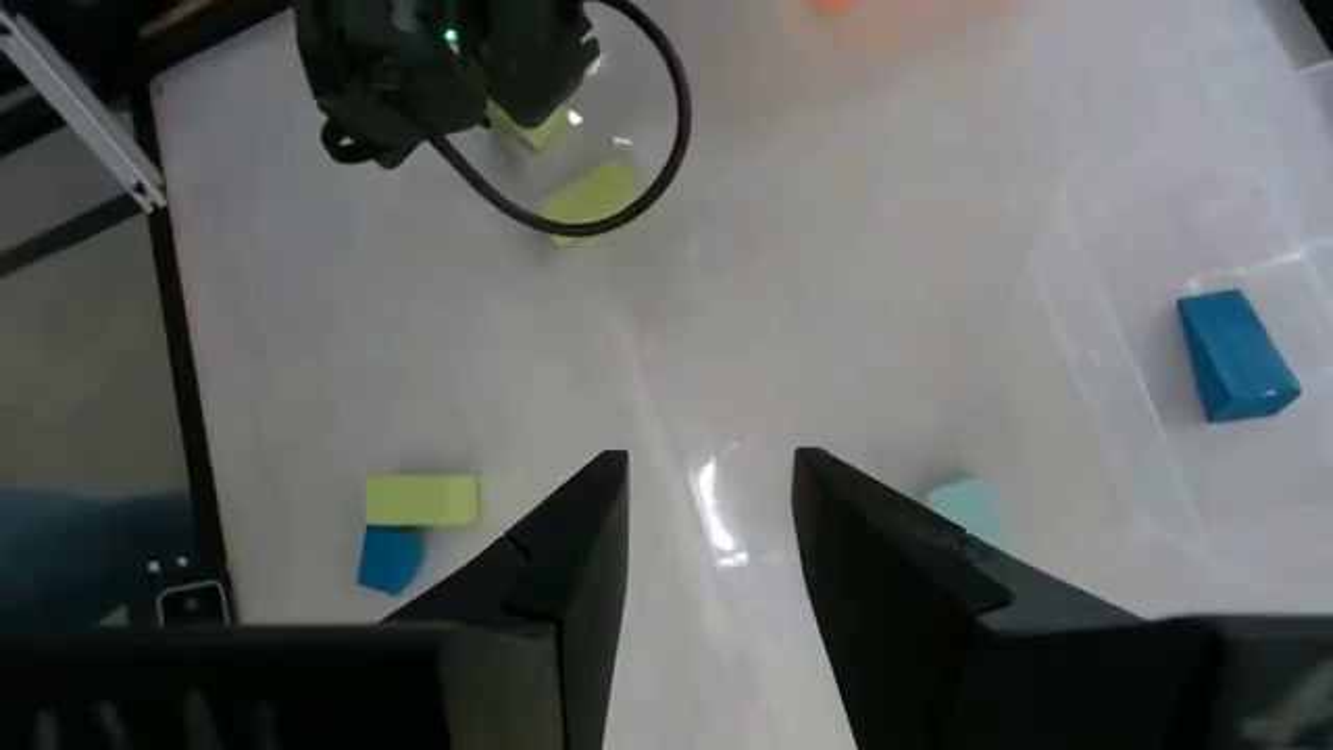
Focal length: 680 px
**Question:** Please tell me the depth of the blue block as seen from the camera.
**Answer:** It's roughly 330 millimeters from the lens.

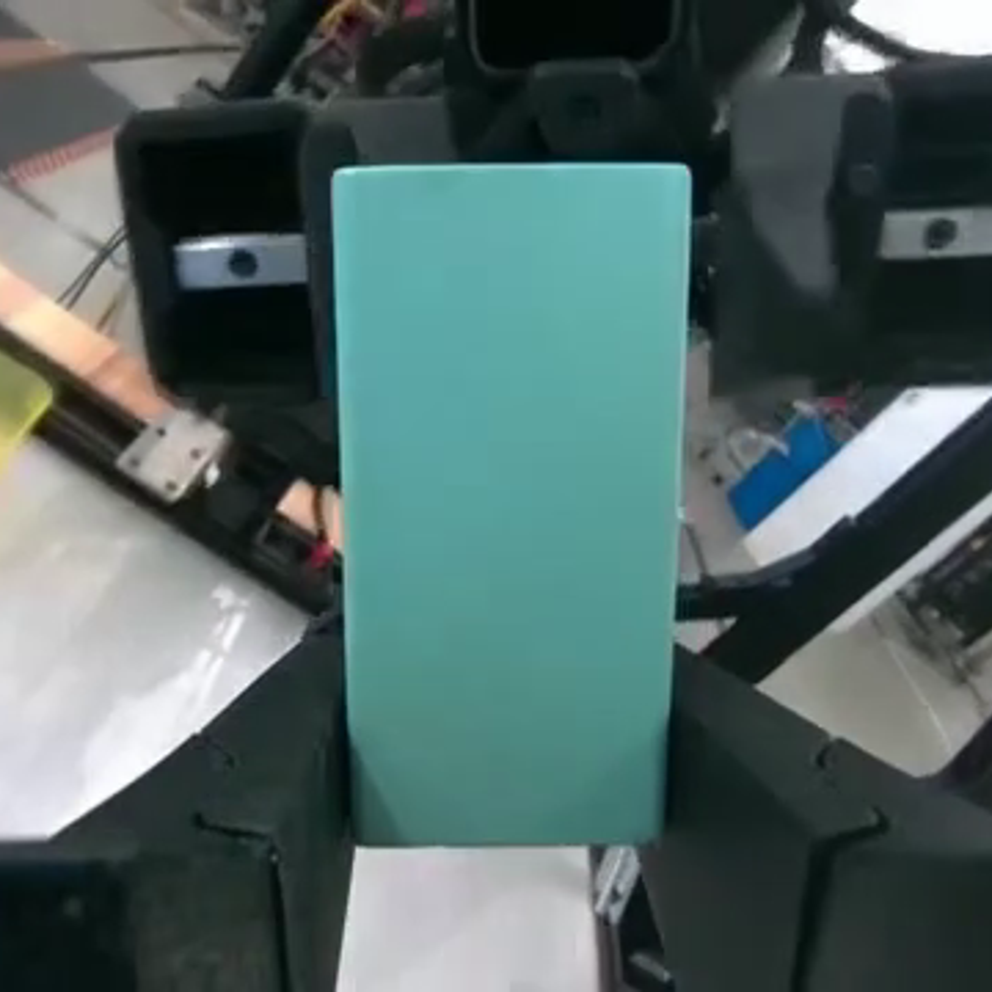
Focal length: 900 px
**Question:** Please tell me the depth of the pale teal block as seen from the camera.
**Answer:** It's roughly 76 millimeters from the lens.

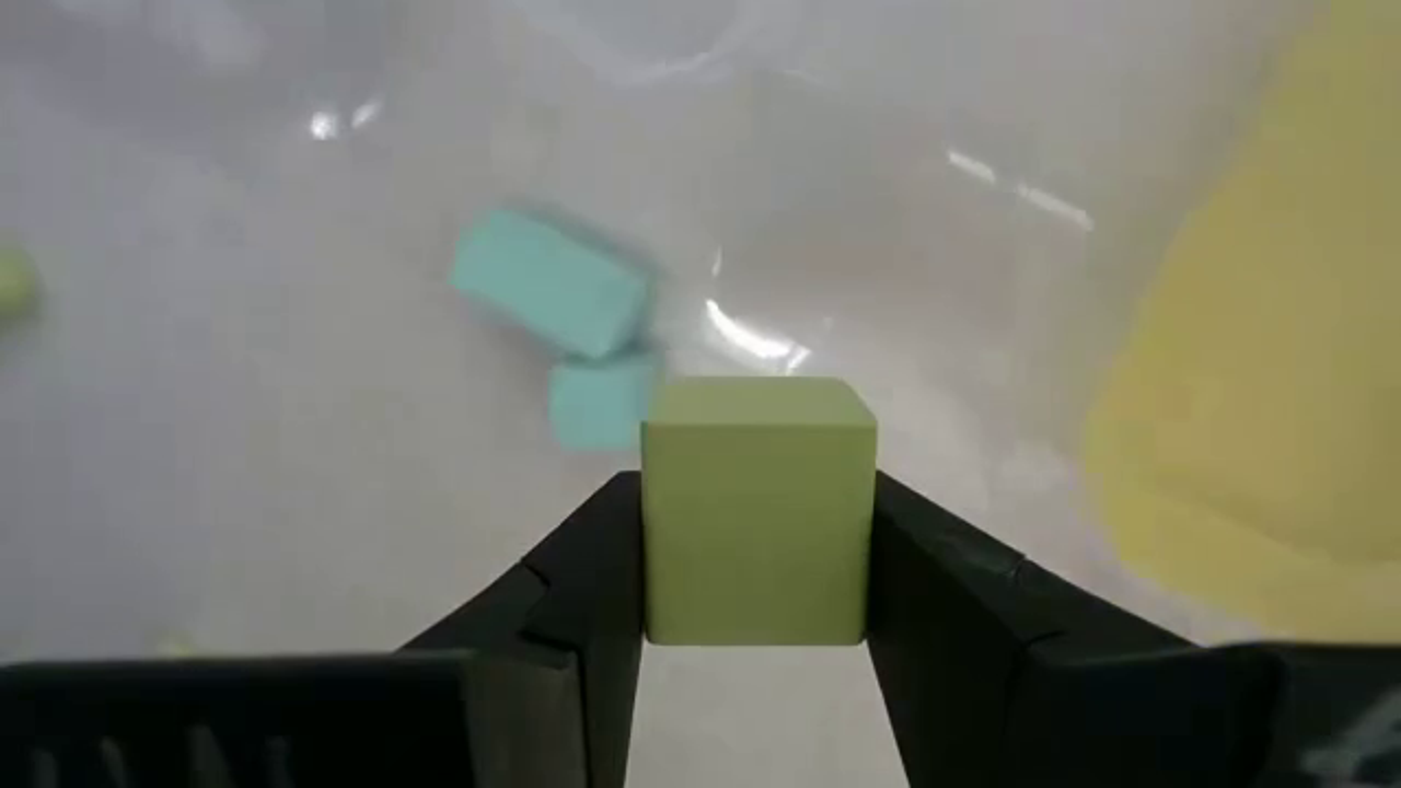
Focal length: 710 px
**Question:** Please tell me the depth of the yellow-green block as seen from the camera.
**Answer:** It's roughly 89 millimeters from the lens.

